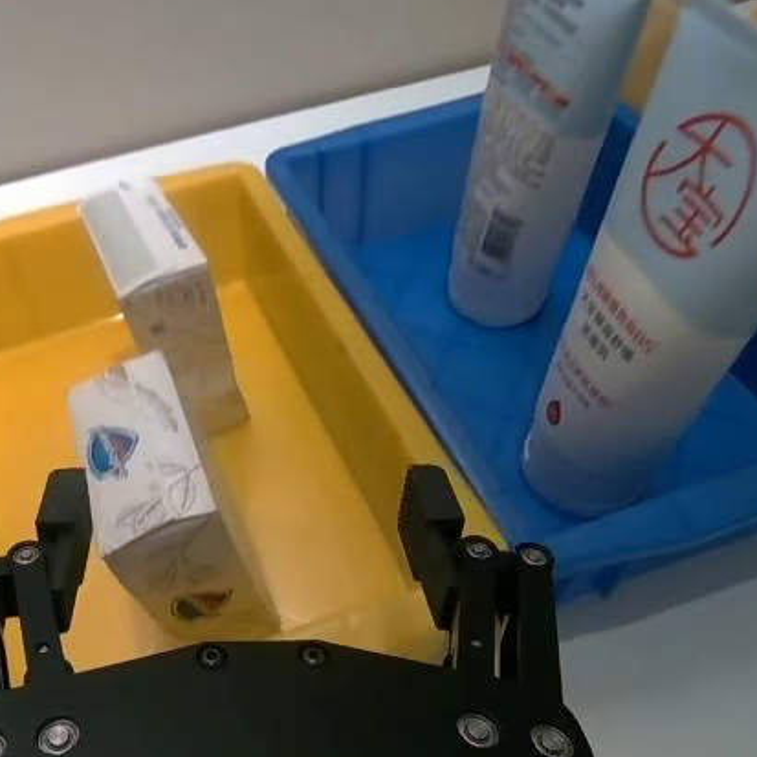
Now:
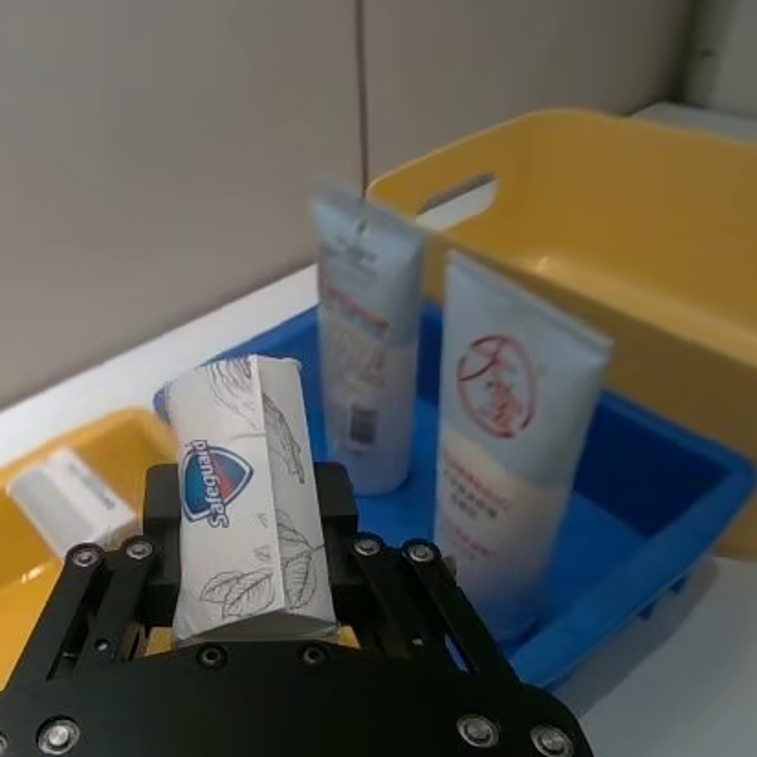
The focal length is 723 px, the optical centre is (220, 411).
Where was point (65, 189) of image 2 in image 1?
out of view
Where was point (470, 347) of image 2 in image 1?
[676, 129]
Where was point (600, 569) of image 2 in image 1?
[734, 468]
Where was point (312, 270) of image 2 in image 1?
[495, 68]
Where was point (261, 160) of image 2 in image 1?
out of view
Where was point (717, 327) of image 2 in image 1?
out of view
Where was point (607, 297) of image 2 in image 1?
out of view
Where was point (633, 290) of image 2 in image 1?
out of view
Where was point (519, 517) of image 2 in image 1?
[662, 366]
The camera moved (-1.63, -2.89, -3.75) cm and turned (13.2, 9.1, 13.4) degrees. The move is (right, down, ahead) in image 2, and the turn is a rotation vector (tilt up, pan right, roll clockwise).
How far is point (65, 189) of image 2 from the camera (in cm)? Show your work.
Match in image 1: out of view, so can't triangulate
Depth ≈ 45.8 cm
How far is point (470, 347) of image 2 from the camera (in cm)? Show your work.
Match in image 1: (676, 129)
Lens distortion: small
Corrected for the turn = (676, 129) rotated by (-13.2, -9.1, -13.4) degrees = (458, 249)
Disparity in y = 249 - 347 = -98 px
Pixels from centre = 249 - 411 = -162 px
Depth = (focal length × move down - pixels from centre × move ahead) / disparity = (723 × (-2.89) - (-162) × (-3.75)) / (-98) = (-2089.47 - 607.5) / (-98) = -2696.97 / (-98) = 27.5 cm
